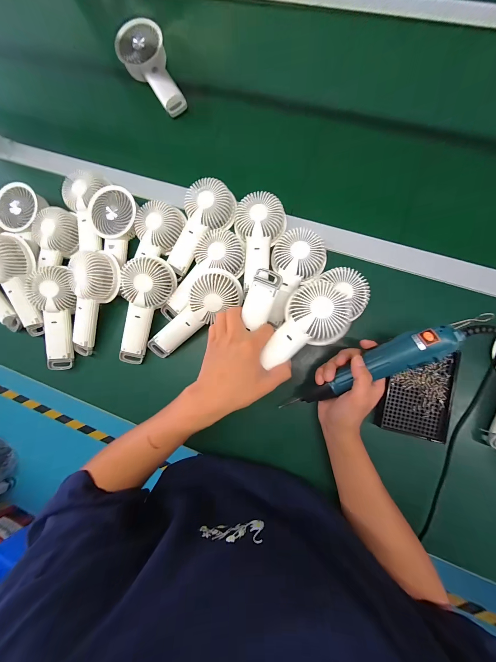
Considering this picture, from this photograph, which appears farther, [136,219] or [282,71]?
[282,71]

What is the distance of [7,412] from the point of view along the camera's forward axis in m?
1.287

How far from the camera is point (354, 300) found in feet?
1.142

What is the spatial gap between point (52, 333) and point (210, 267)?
0.304 m

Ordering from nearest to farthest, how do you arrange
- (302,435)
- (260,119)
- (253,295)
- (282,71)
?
(253,295) → (302,435) → (260,119) → (282,71)

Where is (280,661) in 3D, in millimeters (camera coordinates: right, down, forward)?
(25, 259, 183)

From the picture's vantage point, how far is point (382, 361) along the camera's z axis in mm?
303

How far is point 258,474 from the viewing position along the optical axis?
13.86 inches

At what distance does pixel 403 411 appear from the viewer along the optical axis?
35.0 cm

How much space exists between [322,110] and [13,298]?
651mm

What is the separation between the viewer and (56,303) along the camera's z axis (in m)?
0.401

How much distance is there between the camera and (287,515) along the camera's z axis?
0.282 m

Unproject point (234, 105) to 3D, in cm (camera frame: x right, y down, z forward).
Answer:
(-2.7, -43.2, 44.8)

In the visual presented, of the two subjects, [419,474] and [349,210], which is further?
[349,210]

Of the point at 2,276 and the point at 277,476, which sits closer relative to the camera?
the point at 277,476

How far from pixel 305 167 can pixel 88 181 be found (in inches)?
15.93

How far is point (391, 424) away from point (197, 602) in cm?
31.2

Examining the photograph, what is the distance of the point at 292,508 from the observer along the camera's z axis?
0.297 metres

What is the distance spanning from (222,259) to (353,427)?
0.311 m

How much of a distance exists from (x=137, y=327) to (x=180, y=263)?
0.131 m

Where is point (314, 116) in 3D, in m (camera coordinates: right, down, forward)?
(0.121, -0.394, 0.428)

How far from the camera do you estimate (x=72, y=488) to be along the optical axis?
269 mm

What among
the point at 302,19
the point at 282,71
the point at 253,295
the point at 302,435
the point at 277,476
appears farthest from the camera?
the point at 282,71
